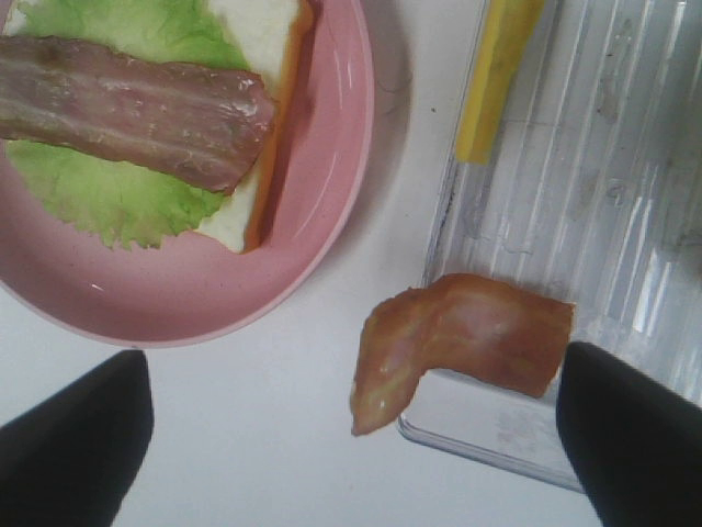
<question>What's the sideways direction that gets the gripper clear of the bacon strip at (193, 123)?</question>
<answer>right</answer>
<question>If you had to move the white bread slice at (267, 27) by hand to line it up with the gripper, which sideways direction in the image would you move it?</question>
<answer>right</answer>
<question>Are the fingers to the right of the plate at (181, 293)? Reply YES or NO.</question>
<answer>YES</answer>
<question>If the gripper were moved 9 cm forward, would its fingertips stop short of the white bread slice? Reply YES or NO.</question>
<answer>YES</answer>
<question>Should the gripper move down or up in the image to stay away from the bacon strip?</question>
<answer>down</answer>
